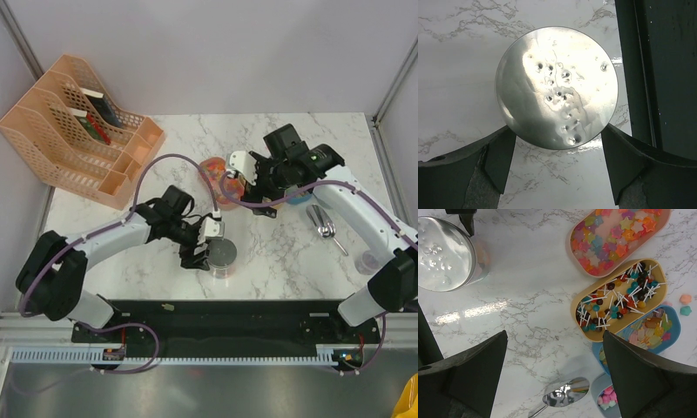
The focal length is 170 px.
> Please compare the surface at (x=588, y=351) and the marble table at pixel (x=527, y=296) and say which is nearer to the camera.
marble table at pixel (x=527, y=296)
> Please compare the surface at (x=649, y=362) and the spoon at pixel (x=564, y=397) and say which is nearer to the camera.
surface at (x=649, y=362)
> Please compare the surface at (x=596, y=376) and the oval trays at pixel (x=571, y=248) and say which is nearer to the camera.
oval trays at pixel (x=571, y=248)
